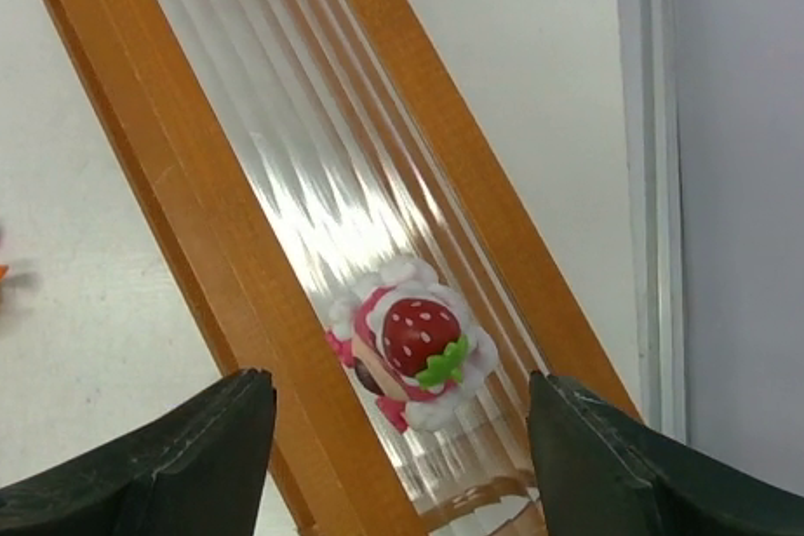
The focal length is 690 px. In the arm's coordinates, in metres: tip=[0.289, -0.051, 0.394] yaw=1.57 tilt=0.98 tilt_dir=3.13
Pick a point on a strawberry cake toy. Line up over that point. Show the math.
Strawberry cake toy: at (411, 341)
Spot straight below the gripper: (387, 346)
Error right in the image: about 0.006 m
Error up in the image: about 0.002 m
Image right, in the arm's axes = (cos(yaw), sin(yaw)) = (cos(1.57), sin(1.57)) = (0.001, 1.000)
Image up, in the arm's axes = (-sin(yaw), cos(yaw)) = (-1.000, 0.001)
Move = error right * image right + error up * image up = 0.006 * (0.001, 1.000) + 0.002 * (-1.000, 0.001) = (-0.002, 0.006) m
Goal = tip + move = (0.289, -0.051) + (-0.002, 0.006) = (0.287, -0.045) m
Distance to move = sqrt((-0.002)^2 + 0.006^2) = 0.006 m
Lined up already (within 0.02 m)? 0.006 < 0.02, so yes
